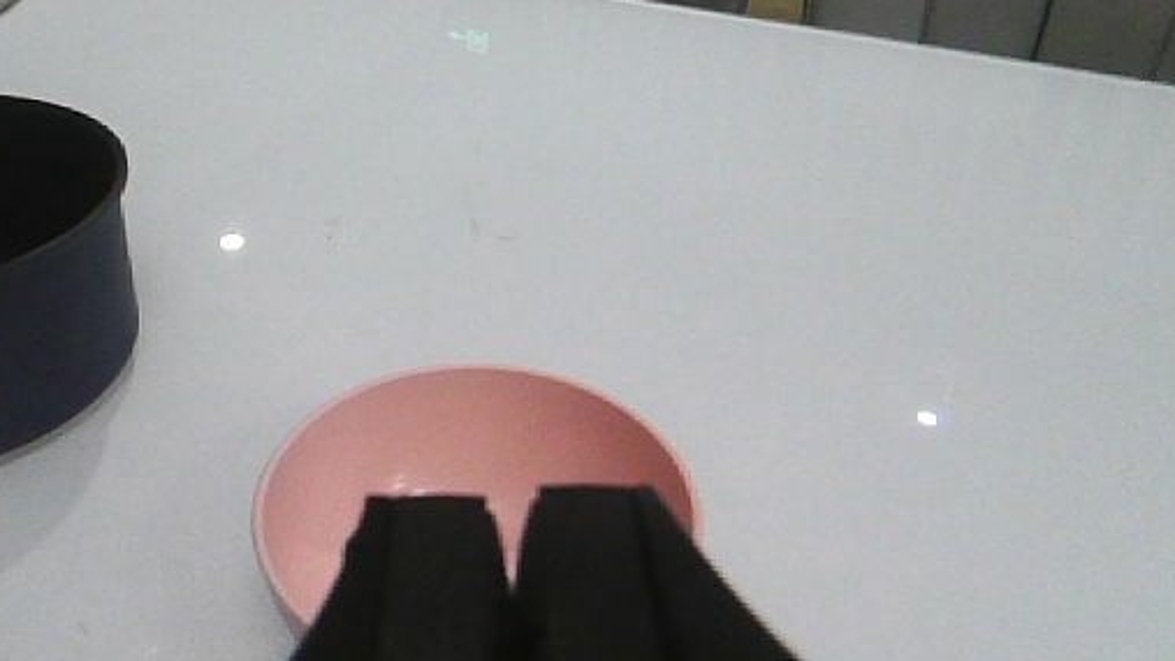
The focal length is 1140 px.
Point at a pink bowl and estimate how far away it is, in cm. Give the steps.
Pixel: (494, 432)
Endpoints: (253, 525), (649, 427)
Span in pixels = √((649 − 253)² + (525 − 427)²) = 408 px
Real span ≈ 13.3 cm
Depth = focal length × real span ÷ span in pixels = 1140 × 13.3 ÷ 408 = 37.2 cm
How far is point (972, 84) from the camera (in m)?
0.780
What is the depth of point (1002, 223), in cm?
61.7
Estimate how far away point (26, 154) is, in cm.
52.3
